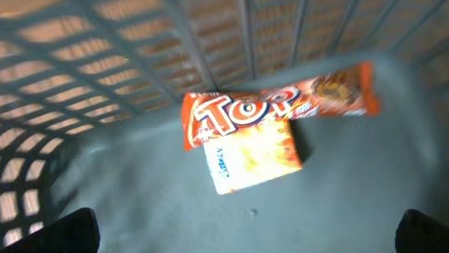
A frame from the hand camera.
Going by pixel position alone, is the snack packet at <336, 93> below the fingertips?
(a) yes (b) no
(b)
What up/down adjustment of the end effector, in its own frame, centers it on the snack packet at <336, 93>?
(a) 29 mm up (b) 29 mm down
(b)
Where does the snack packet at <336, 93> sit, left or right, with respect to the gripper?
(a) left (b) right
(b)
